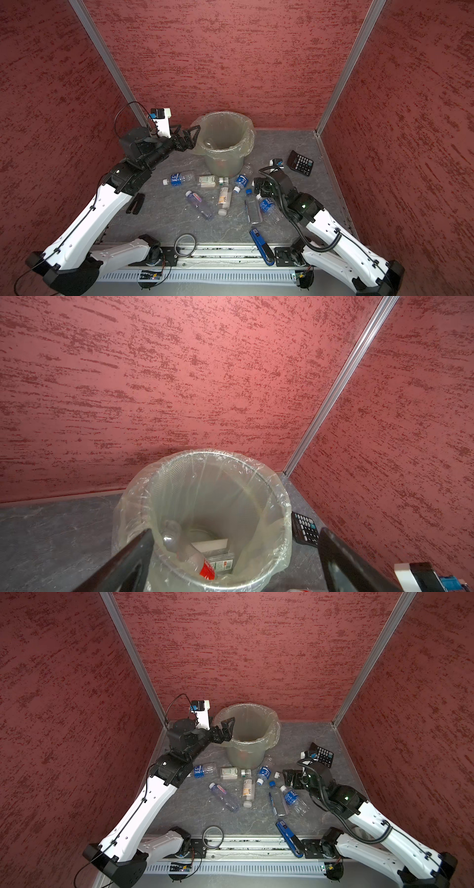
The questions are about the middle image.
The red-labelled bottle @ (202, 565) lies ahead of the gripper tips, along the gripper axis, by 144 mm.
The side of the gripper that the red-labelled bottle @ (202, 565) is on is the left.
